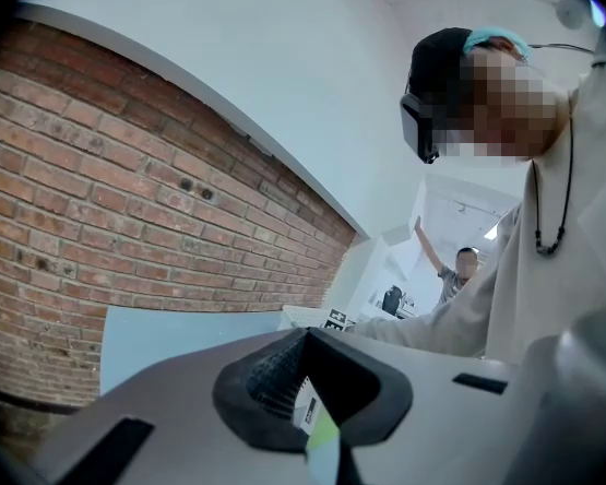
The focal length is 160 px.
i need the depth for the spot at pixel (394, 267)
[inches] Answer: approximately 111 in
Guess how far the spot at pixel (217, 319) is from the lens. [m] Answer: approximately 0.60 m
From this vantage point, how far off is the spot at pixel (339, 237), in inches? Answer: approximately 45 in
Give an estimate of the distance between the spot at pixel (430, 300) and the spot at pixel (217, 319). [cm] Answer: approximately 539 cm
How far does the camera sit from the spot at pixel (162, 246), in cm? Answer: approximately 43 cm
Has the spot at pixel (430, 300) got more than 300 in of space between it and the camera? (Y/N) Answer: N
